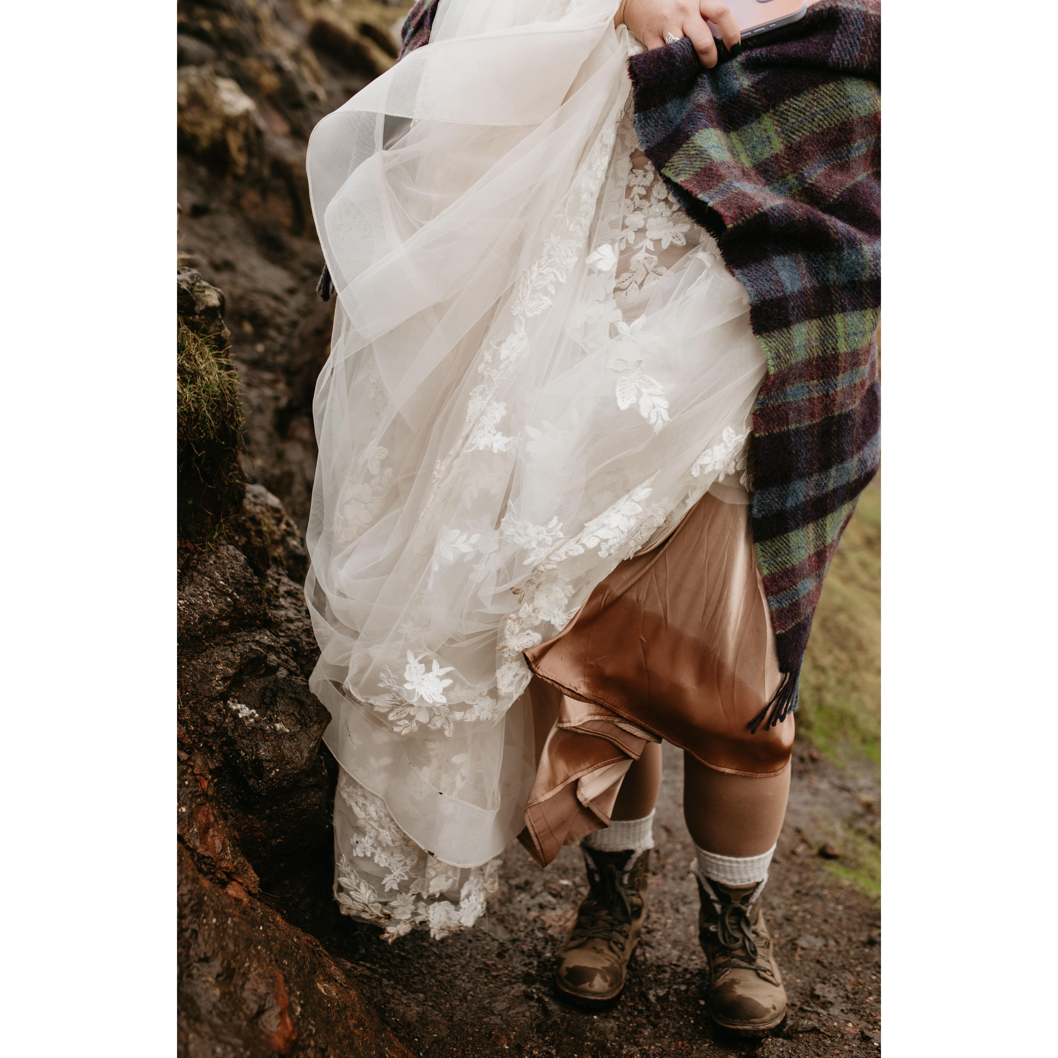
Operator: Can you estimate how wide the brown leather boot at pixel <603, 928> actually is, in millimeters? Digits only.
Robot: 94
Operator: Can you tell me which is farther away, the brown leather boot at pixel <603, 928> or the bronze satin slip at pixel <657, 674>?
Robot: brown leather boot
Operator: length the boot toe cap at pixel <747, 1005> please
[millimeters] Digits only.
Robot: 105
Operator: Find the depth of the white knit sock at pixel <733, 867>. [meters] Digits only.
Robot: 1.610
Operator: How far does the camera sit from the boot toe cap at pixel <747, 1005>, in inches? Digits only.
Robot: 63.8
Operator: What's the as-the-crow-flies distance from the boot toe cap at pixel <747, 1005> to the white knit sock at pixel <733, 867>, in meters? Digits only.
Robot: 0.196
